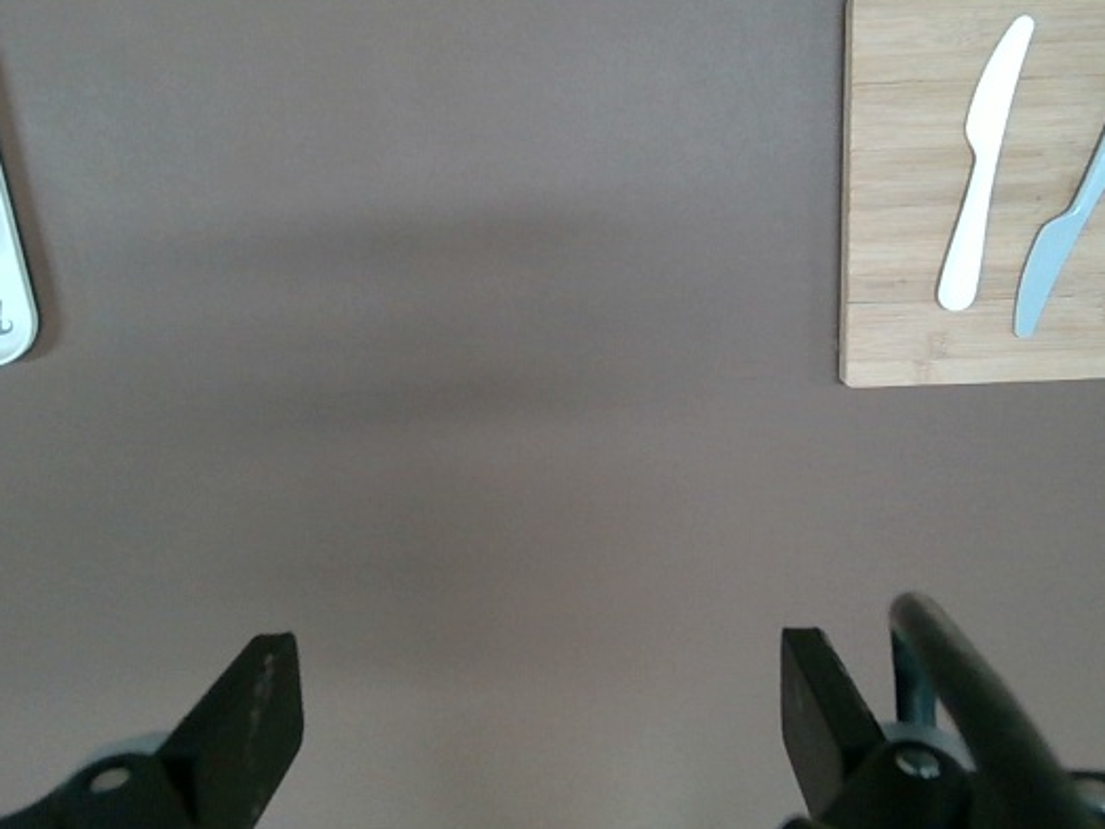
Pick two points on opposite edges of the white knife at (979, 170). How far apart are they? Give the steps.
Physical span ≈ 17.0 cm
Opposite edges: (949, 310), (1011, 23)
Apparent span = √((1011 − 949)² + (310 − 23)²) = 294 px
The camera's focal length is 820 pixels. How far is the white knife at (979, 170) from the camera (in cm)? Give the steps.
Distance = focal length × physical span / apparent span = 820 × 17.0 / 294 = 47.4 cm
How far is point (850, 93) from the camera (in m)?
0.482
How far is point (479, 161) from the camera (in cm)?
50.7
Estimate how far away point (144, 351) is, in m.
0.540
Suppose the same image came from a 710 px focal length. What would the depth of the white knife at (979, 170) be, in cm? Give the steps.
Distance = focal length × physical span / apparent span = 710 × 17.0 / 294 = 41.1 cm
